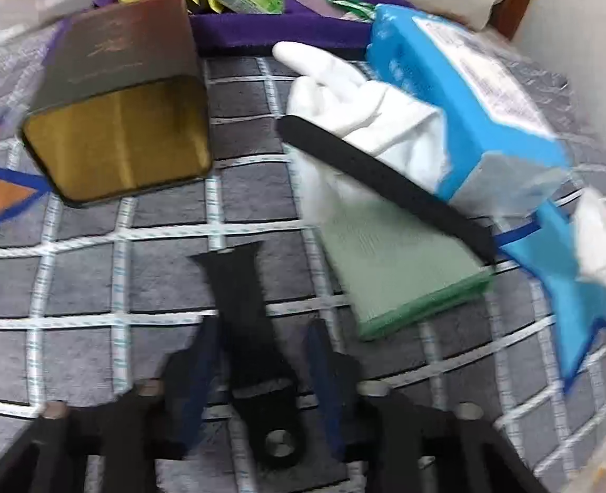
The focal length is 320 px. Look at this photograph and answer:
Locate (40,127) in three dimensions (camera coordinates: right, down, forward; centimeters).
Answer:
(-10.0, -4.7, 8.9)

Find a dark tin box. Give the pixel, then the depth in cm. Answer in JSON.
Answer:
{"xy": [123, 100], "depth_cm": 9.8}

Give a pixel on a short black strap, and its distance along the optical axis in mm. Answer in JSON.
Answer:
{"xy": [249, 327], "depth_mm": 124}

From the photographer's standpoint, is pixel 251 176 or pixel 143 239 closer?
pixel 143 239

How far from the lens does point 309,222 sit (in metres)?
0.152

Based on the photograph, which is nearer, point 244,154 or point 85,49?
point 85,49

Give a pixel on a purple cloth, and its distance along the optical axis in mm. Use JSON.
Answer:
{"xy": [291, 29], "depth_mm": 200}

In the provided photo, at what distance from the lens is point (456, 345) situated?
134 millimetres

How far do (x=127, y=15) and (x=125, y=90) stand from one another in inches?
3.30

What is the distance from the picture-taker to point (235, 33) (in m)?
0.192

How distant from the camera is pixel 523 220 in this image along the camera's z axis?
18.3 cm

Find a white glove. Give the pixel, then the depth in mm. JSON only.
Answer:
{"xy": [366, 112], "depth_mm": 155}

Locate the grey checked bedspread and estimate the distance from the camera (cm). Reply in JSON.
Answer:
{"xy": [81, 291], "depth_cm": 11.4}

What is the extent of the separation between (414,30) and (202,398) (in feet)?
0.757

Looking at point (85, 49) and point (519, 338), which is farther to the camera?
point (519, 338)

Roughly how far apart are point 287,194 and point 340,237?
0.034 m

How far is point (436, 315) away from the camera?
5.48 inches

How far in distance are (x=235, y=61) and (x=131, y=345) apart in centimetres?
20.3

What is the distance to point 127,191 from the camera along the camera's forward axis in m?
0.141

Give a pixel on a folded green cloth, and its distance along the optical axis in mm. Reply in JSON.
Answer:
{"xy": [402, 259], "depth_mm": 145}

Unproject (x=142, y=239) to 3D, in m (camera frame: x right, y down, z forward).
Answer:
(-0.071, -0.003, 0.132)

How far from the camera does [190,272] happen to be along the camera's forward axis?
0.425 feet

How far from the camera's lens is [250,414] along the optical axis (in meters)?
0.108
